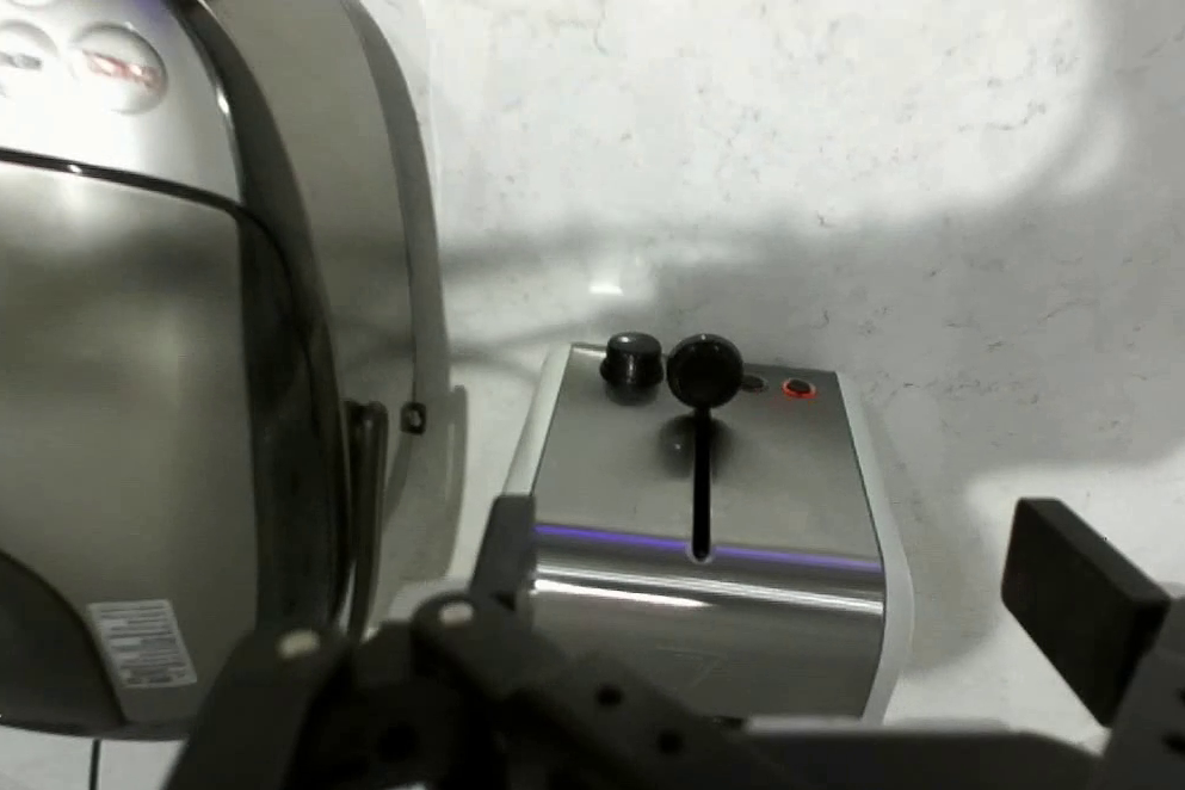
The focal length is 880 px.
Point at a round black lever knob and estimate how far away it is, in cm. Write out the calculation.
Location: (707, 371)
Edge pixels: (667, 371), (744, 371)
Span in pixels = 744 - 667 = 77 px
Actual span ≈ 3.1 cm
Distance from the camera = focal length * actual span / span in pixels = 880 * 3.1 / 77 = 35.4 cm
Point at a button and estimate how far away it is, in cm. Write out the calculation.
Location: (117, 63)
Edge pixels: (93, 95), (146, 42)
Span in pixels = sqrt((146 - 93)^2 + (95 - 42)^2) = 75 px
Actual span ≈ 2.0 cm
Distance from the camera = focal length * actual span / span in pixels = 880 * 2.0 / 75 = 23.5 cm
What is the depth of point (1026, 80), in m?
0.370
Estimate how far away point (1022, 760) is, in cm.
9.1
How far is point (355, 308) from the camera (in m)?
0.334
